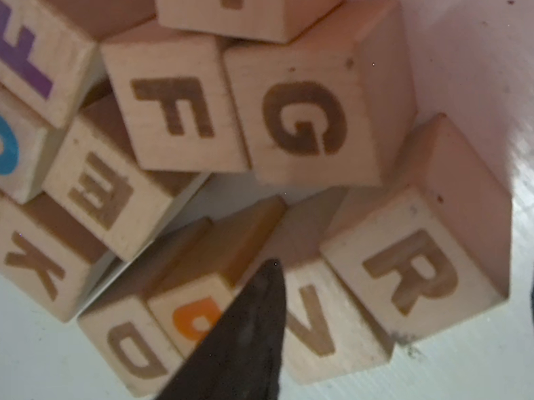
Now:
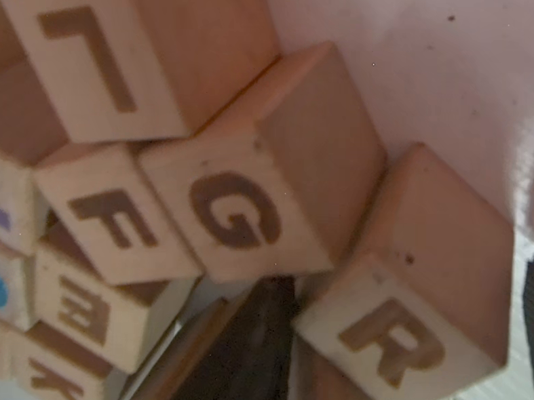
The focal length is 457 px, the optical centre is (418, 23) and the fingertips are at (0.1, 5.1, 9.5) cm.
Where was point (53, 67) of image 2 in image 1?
out of view
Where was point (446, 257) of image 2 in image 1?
[465, 204]
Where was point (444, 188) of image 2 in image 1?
[462, 152]
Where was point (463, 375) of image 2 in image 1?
[470, 305]
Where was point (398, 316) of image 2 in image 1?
[423, 246]
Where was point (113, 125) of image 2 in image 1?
[211, 18]
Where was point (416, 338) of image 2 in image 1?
[434, 268]
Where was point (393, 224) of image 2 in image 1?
[427, 169]
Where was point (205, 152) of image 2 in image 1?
[295, 60]
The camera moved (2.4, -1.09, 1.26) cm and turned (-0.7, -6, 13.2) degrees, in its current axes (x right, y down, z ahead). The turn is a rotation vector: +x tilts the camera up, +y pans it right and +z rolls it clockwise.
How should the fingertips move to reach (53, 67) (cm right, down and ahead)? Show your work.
Match in image 1: out of view, so can't triangulate
Depth ≈ 8.1 cm
Right of the camera = (x - centre x) · depth / focal length = (53 - 418) · 8.1 / 457 = -6.5 cm
Down from the camera = (y - centre y) · depth / focal length = (67 - 23) · 8.1 / 457 = 0.8 cm
From the fingertips = (right, down, depth) - fingertips = (-6.5, 0.8, 8.1) - (0.1, 5.1, 9.5) = (-6.6, -4.3, -1.4) cm
Between the fingers? no
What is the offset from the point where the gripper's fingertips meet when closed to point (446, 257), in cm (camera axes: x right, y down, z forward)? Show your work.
Match in image 1: (465, 204)
Lens distortion: small
Without the rotation = (465, 204) rotated by (0.7, 6, -13.2) degrees = (554, 180)
Shift in x = 554 - 446 = 108 px
Pixels from centre = 554 - 418 = 136 px
Depth = (focal length · move right - pixels from centre · move ahead) / shift = (457 · 2.4 - 136 · 1.26) / 108 = (1096.8 - 171.36) / 108 = 925.44 / 108 = 8.6 cm
Right of the camera ≈ 0.5 cm
Down from the camera ≈ 4.1 cm
From the fingertips = (right, down, depth) - fingertips = (0.5, 4.1, 8.6) - (0.1, 5.1, 9.5) = (0.4, -1.0, -0.9) cm
Between the fingers? maybe
